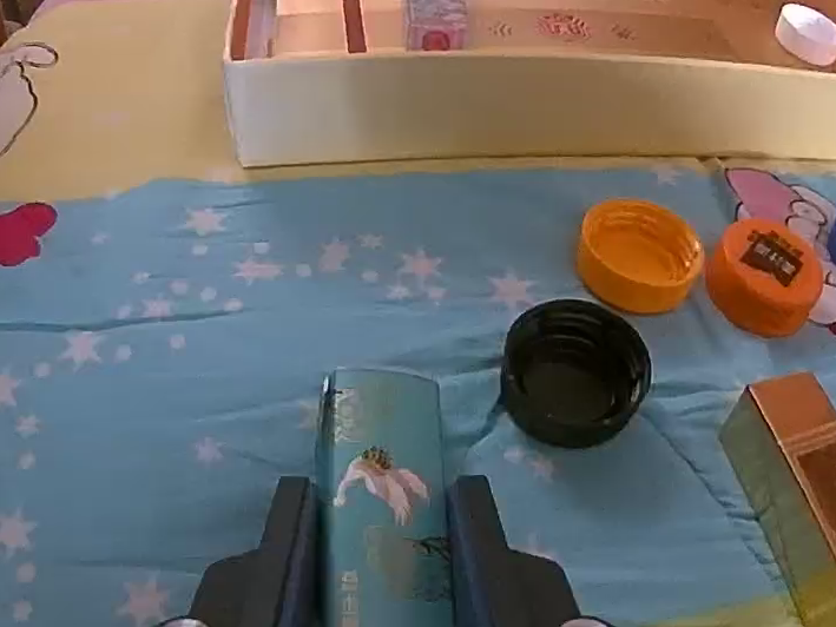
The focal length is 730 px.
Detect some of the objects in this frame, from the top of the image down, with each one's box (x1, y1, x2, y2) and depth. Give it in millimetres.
orange bottle cap: [577, 199, 704, 314], 166 mm
orange bottle cap: [705, 219, 824, 338], 155 mm
black bottle cap: [500, 299, 652, 448], 145 mm

